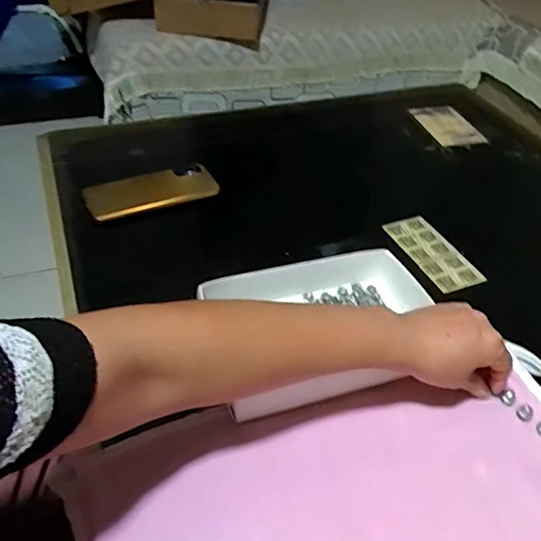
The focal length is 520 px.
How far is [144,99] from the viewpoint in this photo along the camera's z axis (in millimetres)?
1146

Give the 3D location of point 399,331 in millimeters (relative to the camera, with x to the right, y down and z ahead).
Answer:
(94, 45, 380)

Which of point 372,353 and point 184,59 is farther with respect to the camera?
point 184,59

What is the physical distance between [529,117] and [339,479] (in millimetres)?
1316

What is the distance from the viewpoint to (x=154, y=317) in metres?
0.306

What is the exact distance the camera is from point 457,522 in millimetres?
380

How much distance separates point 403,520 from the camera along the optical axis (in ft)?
1.239

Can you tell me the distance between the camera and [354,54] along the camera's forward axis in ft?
4.320

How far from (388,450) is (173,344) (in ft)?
0.697

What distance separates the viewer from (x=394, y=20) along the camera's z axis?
138.2 cm

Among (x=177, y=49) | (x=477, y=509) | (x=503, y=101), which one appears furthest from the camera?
(x=503, y=101)

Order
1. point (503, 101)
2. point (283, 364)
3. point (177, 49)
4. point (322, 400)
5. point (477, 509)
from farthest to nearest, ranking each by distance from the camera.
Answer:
point (503, 101)
point (177, 49)
point (322, 400)
point (477, 509)
point (283, 364)

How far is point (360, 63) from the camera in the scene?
1341 mm

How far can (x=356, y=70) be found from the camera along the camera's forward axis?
135.0cm

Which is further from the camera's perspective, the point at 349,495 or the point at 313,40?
the point at 313,40

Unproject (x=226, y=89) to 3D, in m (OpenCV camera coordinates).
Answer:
(-0.103, -0.423, 1.225)

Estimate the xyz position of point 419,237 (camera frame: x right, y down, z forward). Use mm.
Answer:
(181, -39, 628)

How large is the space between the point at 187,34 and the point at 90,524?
99.6 cm

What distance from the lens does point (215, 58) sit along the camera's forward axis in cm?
114.3

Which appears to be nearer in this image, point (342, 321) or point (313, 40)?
point (342, 321)

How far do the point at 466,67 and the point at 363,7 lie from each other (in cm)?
35.9

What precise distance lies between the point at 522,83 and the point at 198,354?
4.507ft

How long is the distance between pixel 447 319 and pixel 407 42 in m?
1.231
